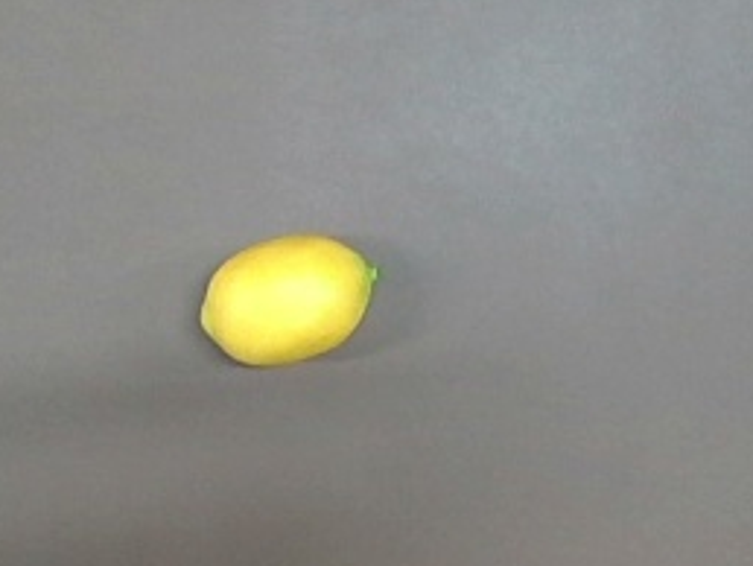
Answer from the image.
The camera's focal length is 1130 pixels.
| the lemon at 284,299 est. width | 77 mm |
